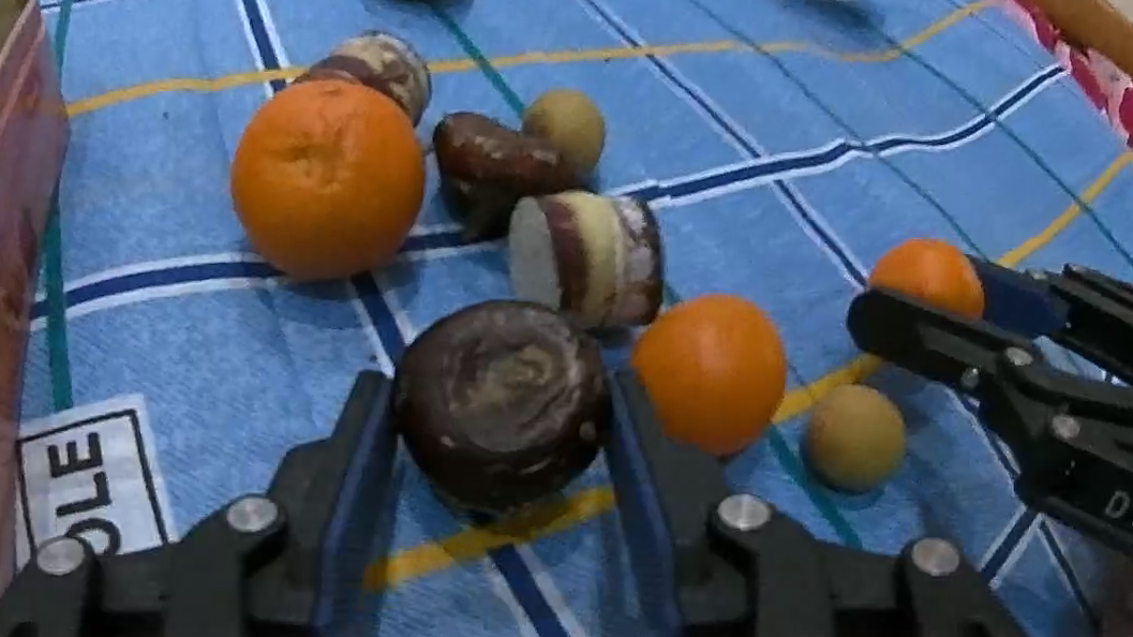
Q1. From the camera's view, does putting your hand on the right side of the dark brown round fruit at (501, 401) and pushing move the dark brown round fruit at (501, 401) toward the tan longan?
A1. no

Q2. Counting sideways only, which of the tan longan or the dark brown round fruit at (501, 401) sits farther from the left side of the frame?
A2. the tan longan

